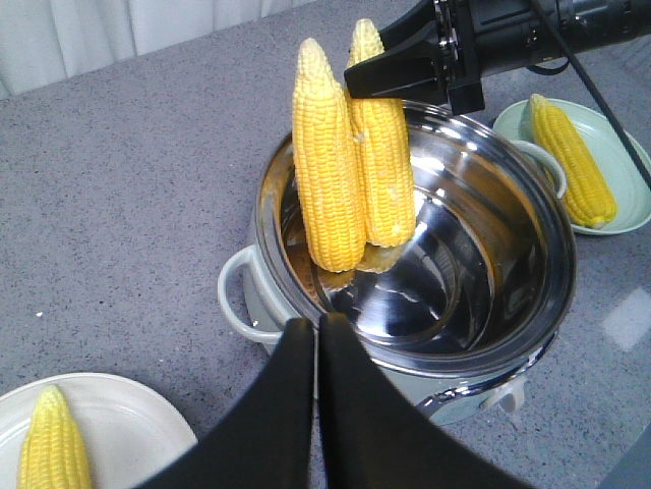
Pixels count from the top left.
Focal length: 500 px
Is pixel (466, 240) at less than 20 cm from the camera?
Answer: No
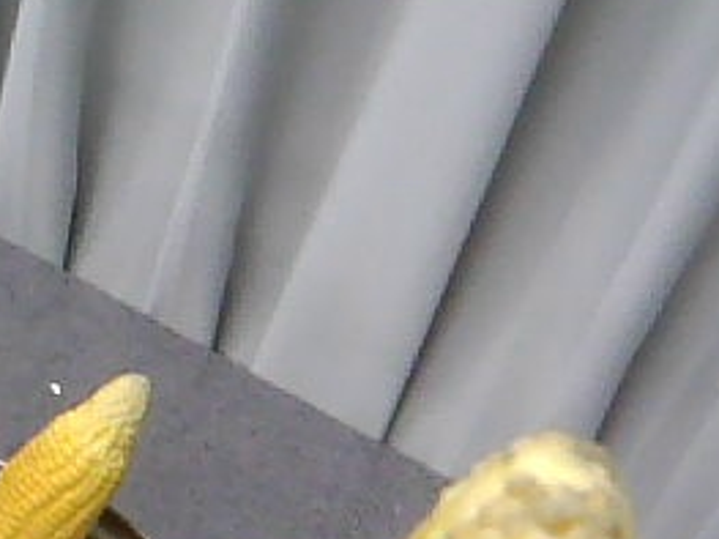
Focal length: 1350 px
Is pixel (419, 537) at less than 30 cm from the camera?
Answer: Yes
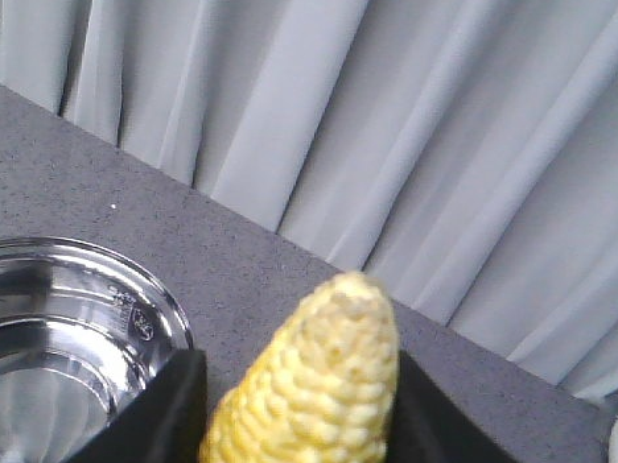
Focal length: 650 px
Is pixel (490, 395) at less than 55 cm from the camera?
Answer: No
